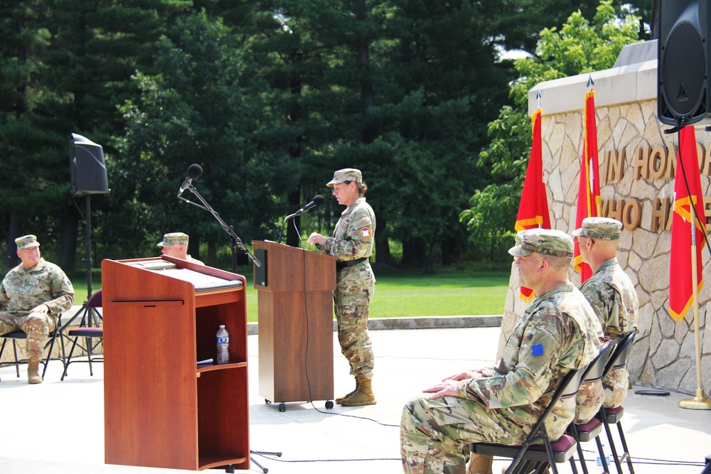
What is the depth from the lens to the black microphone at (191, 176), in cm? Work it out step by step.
Edge pixels: (177, 193), (202, 169)
Real span across the view ~ 23.1 cm
Span in pixels = sqrt((202 - 177)**2 + (193 - 169)**2) = 35 px
Focal length ~ 1620 px
Depth = focal length * real span / span in pixels = 1620 * 23.1 / 35 = 1069.2 cm
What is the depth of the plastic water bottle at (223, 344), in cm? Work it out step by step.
Edge pixels: (222, 324), (222, 364)
Real span across the view ~ 21.9 cm
Span in pixels = 364 - 324 = 40 px
Depth = focal length * real span / span in pixels = 1620 * 21.9 / 40 = 887.0 cm
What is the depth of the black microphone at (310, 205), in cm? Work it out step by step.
Edge pixels: (295, 215), (319, 194)
Real span across the view ~ 24.4 cm
Span in pixels = sqrt((319 - 295)**2 + (215 - 194)**2) = 32 px
Depth = focal length * real span / span in pixels = 1620 * 24.4 / 32 = 1235.2 cm
